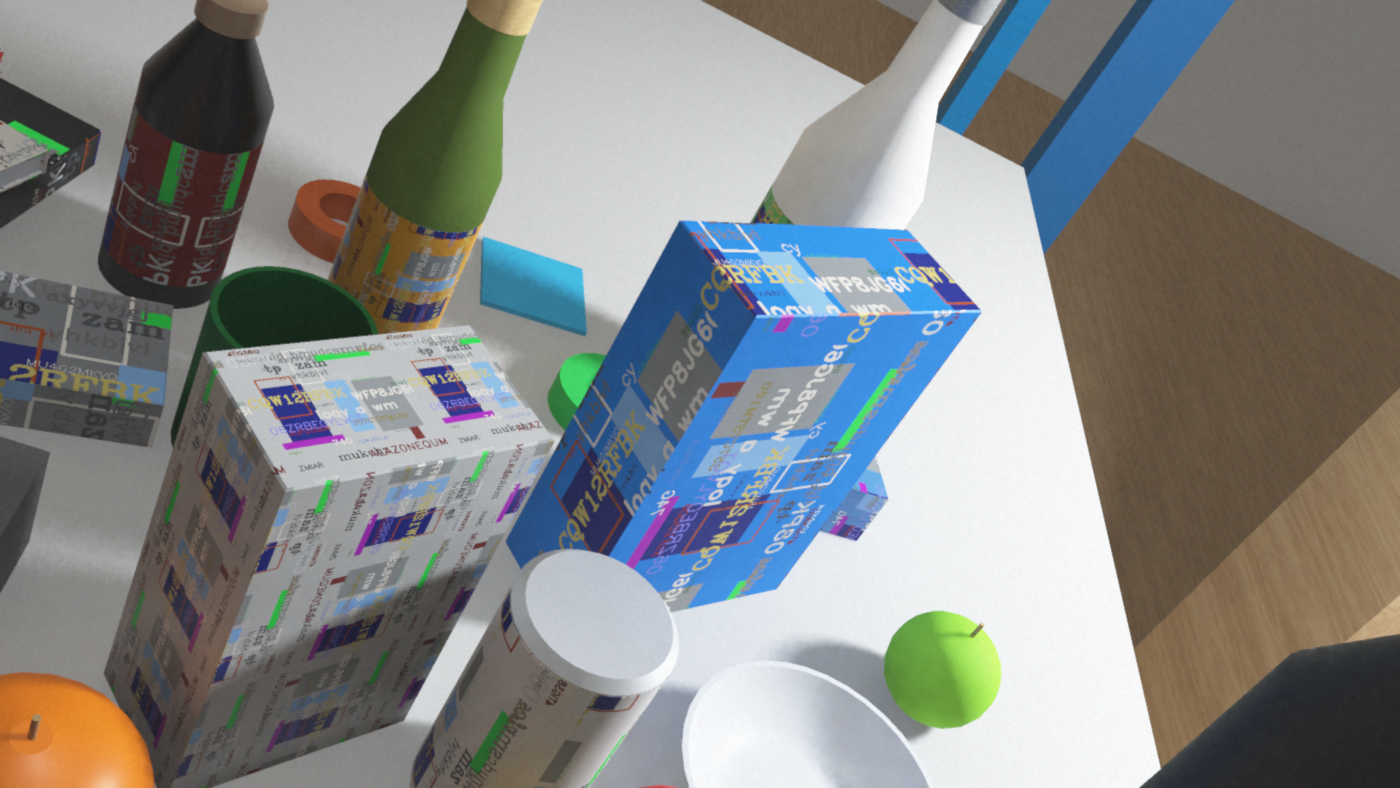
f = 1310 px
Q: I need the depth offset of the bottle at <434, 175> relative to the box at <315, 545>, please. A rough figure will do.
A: 19 centimeters
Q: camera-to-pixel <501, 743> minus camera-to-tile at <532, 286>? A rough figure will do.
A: -35 centimeters
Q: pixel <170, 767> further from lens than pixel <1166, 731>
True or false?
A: false
